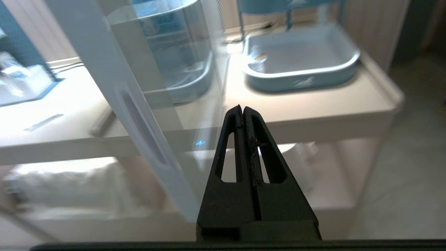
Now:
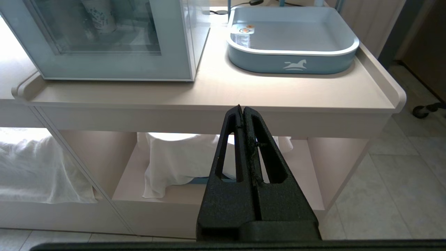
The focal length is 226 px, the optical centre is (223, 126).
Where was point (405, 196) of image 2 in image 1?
out of view
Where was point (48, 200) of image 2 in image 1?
[110, 217]
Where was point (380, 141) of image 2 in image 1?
[413, 136]
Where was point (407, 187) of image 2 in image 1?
out of view
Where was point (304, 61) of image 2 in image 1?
[311, 78]
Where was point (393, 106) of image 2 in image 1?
[394, 106]
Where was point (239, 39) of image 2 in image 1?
[255, 66]
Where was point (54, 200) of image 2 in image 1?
[116, 216]
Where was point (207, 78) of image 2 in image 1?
[231, 101]
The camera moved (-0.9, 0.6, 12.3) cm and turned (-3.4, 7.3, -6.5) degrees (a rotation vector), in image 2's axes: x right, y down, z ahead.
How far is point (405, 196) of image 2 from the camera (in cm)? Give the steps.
Match in image 1: out of view, so can't triangulate
Depth: about 133.0 cm
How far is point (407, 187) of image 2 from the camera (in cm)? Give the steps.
Match in image 1: out of view, so can't triangulate
Depth: about 136.0 cm
